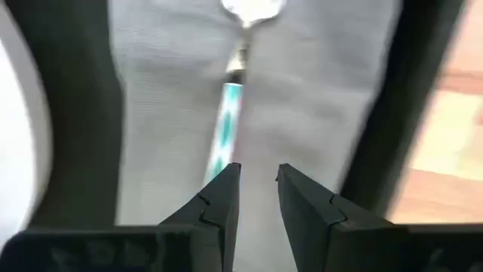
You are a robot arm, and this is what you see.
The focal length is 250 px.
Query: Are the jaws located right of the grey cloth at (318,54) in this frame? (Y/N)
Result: N
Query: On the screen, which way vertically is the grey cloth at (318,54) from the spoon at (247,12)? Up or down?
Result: down
